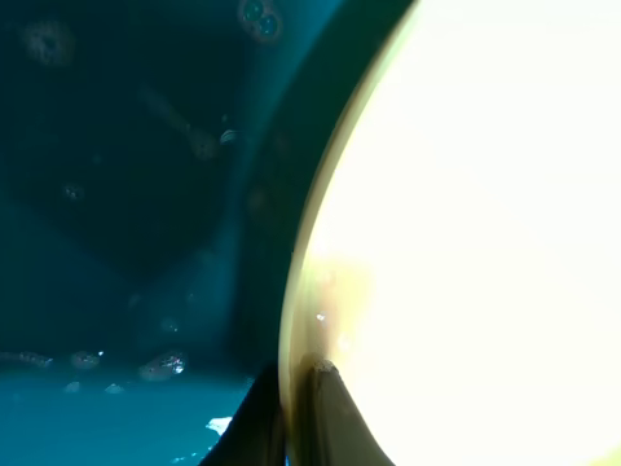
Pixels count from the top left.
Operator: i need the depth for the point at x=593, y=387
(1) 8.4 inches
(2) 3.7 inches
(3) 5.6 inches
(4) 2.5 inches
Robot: 3
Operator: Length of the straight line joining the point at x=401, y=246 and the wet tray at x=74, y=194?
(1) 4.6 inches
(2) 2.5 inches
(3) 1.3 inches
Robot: 2
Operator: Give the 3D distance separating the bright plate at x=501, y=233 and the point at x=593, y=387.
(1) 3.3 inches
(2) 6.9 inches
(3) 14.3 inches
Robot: 1
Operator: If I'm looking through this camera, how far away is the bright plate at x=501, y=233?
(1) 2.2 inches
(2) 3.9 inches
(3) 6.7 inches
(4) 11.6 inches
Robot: 2
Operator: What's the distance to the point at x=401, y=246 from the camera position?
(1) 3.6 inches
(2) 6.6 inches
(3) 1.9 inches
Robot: 1
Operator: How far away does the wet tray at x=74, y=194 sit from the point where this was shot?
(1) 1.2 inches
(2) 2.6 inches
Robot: 2
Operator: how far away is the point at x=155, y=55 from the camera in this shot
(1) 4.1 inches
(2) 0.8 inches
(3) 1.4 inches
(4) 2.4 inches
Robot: 4
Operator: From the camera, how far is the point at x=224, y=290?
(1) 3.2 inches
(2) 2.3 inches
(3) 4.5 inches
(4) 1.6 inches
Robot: 1
